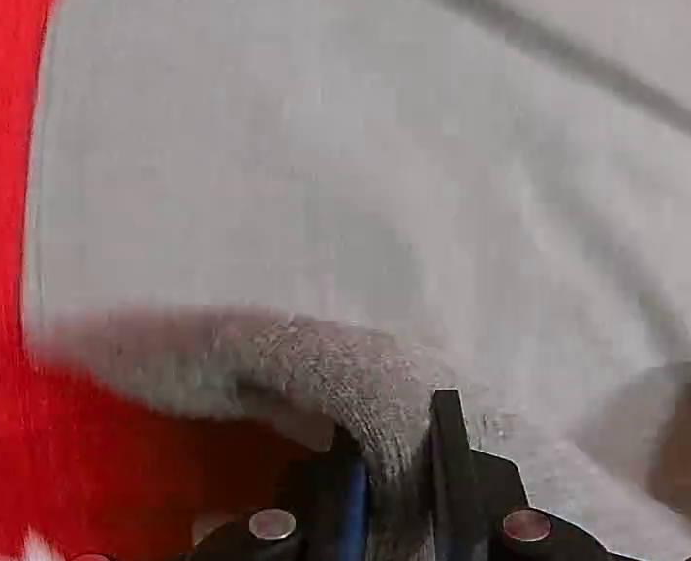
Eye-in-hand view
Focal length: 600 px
From the camera's viewpoint, the closer of the spot at 47,57 and the spot at 480,73 is the spot at 47,57.
The spot at 265,200 is at a depth of 22.9cm.
Looking through the camera, the spot at 248,227 is about 22.6cm away.
Measured from the camera, the spot at 375,98 is 25.3cm away.
The spot at 213,186 lies at roughly 22.1cm from the camera.
Seen from the camera, the spot at 285,179 lies at a depth of 23.3cm.
